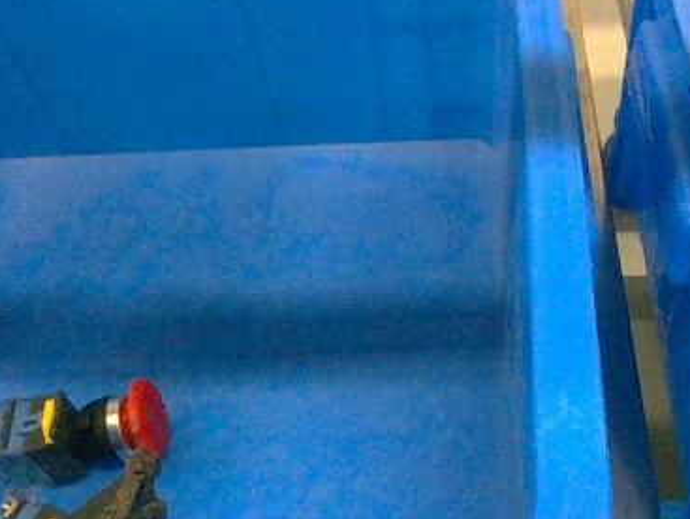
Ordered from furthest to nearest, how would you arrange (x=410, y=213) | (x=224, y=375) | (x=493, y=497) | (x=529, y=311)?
(x=410, y=213) > (x=224, y=375) > (x=493, y=497) > (x=529, y=311)

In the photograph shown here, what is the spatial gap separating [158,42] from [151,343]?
0.532ft

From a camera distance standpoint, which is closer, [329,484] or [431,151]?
[329,484]

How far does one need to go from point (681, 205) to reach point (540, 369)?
0.289 ft

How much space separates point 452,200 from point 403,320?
0.278ft

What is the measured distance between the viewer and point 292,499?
32.9cm

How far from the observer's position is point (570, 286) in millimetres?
186

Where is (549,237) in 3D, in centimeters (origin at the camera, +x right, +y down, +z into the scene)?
(5.4, -0.5, 19.7)

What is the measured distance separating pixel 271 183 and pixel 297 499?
0.200 metres

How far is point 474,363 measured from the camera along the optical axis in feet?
1.175

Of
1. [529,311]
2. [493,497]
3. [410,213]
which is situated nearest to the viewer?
[529,311]

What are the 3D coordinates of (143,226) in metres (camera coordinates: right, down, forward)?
(-0.117, -0.018, 0.455)

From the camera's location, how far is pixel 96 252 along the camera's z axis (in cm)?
44.8

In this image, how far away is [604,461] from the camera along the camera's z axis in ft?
0.507

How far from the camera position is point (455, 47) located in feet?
1.331

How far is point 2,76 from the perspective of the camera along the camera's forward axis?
17.92 inches

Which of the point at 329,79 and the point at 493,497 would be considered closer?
the point at 493,497

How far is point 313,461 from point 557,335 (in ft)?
0.623

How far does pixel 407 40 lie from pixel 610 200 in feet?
0.461

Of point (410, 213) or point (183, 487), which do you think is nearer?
point (183, 487)

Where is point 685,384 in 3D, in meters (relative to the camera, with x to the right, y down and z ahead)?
(0.123, 0.045, 0.262)

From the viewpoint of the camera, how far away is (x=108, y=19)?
417 millimetres

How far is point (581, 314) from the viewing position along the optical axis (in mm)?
180
